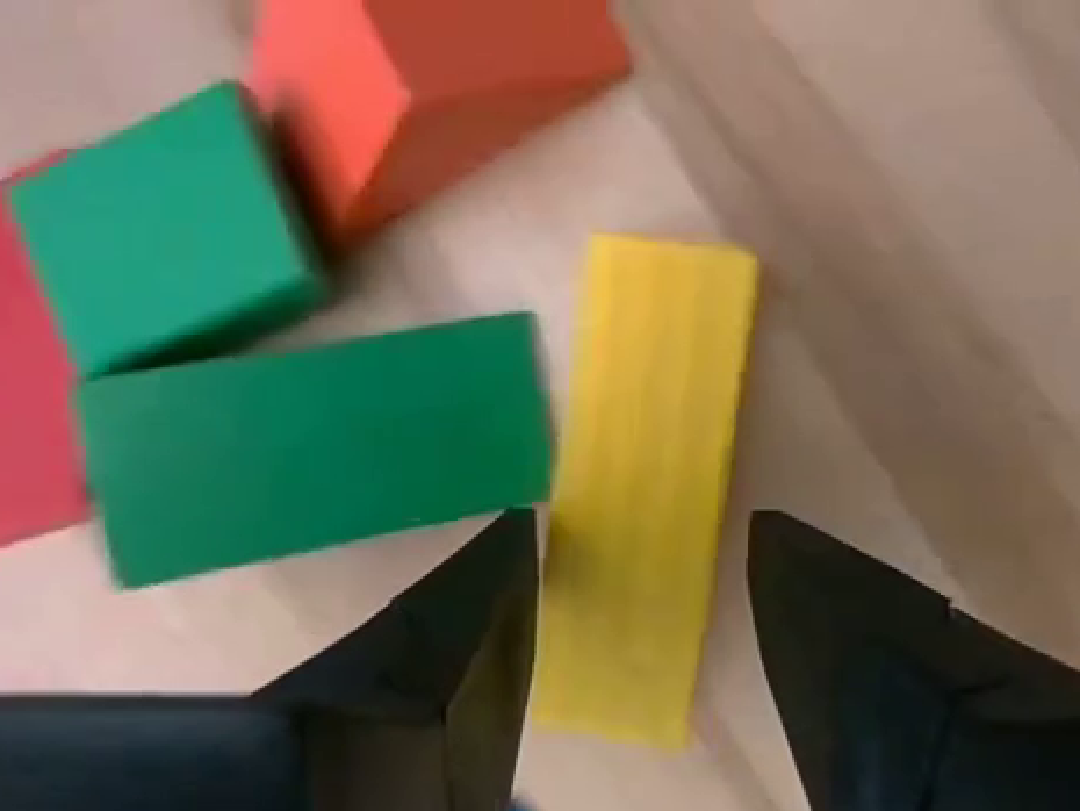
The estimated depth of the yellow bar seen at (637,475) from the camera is 11.0 cm.
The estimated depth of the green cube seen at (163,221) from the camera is 10.2 cm.
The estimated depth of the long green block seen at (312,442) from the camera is 10.8 cm.
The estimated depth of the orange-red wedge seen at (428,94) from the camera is 9.3 cm.
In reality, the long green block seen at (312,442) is 2.9 cm wide.
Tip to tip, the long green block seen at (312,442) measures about 6.4 cm.
